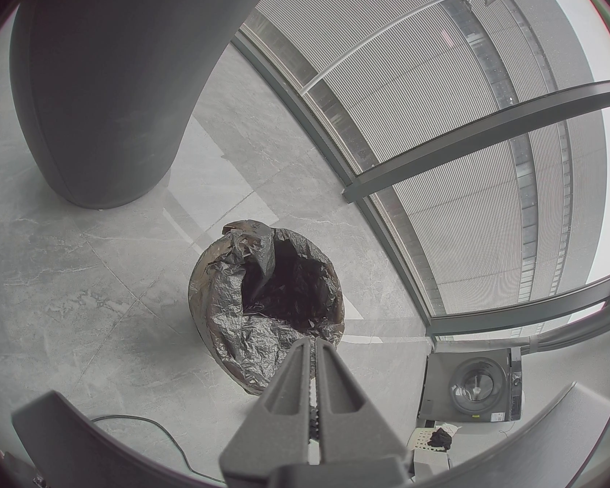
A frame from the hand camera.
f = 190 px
- How much depth separates the spot at (484, 244) from the spot at (395, 269)? Roughly is fine.
- approx. 35 cm
- Between the spot at (453, 169) and the spot at (314, 287), which is nearer the lens?
- the spot at (314, 287)
- From the viewpoint of this shot, is the spot at (258, 185) under 110 cm away?
- yes
- From where this photo was taken, how far away is the spot at (421, 117)? Roughly is fine.
- approx. 64 cm
- Work out how far the spot at (355, 128) is from the camera's viewpoint. Roughly is fine.
- approx. 82 cm
- I'm wondering how far the spot at (484, 244) is from the spot at (314, 287). Roughly is fine.
- approx. 115 cm
